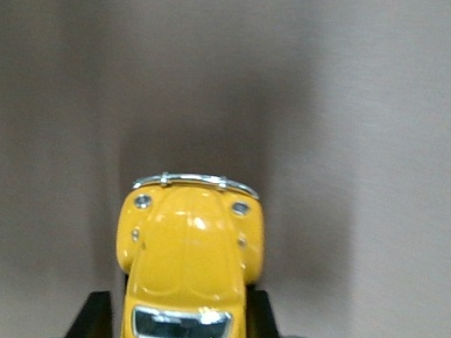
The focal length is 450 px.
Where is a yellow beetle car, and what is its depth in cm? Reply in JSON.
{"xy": [190, 230], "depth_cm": 13.3}
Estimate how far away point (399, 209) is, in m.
0.156
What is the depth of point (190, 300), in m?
0.129
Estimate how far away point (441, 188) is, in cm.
15.4
